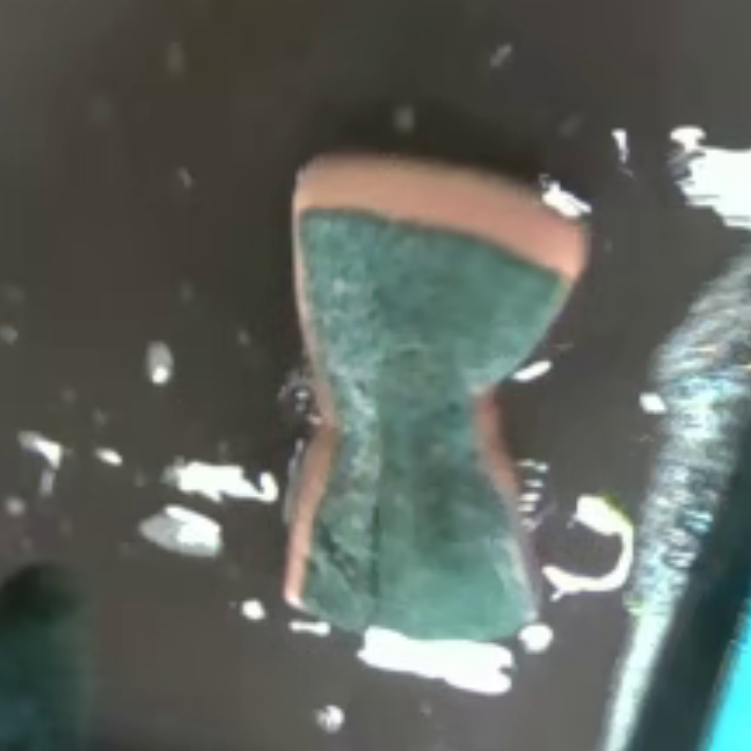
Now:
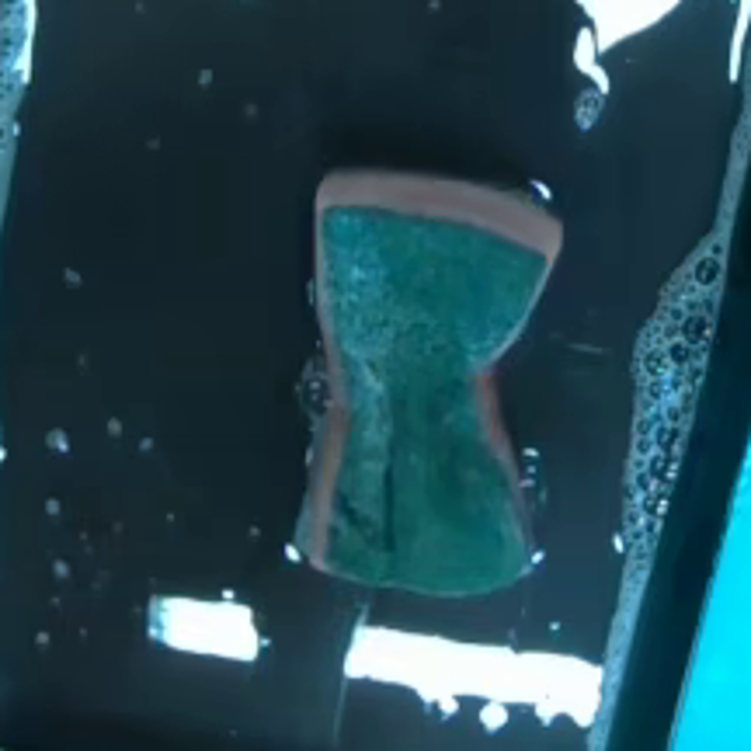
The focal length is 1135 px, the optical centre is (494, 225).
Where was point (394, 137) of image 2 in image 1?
[388, 119]
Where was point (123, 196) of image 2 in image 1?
[72, 178]
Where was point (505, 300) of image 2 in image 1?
[511, 325]
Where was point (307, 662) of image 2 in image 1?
[282, 697]
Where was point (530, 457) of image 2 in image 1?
[537, 472]
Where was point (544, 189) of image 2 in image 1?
[562, 190]
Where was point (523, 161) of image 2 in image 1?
[540, 152]
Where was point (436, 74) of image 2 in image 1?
[439, 47]
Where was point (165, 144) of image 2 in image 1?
[120, 119]
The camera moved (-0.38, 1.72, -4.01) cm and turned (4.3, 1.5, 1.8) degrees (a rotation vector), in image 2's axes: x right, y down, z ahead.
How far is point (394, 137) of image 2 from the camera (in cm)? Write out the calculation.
Same point in image 1: (388, 119)
Lens distortion: small
Without the rotation = (388, 119) rotated by (-4.3, -1.5, -1.8) degrees = (356, 208)
Disparity in y = 208 - 137 = 71 px
Pixels from centre = 208 - 225 = -17 px
Depth = (focal length * move down - pixels from centre * move ahead) / disparity = (1135 * 1.72 - (-17) * (-4.01)) / 71 = (1952.2 - 68.17) / 71 = 1884.03 / 71 = 26.5 cm
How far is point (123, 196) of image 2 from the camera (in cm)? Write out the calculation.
Same point in image 1: (72, 178)
Lens distortion: small
Without the rotation = (72, 178) rotated by (-4.3, -1.5, -1.8) degrees = (38, 277)
Disparity in x = 38 - 123 = -85 px
Pixels from centre = 38 - 494 = -456 px
Depth = (focal length * move right - pixels from centre * move ahead) / disparity = (1135 * (-0.38) - (-456) * (-4.01)) / (-85) = (-431.3 - 1828.56) / (-85) = -2259.86 / (-85) = 26.6 cm
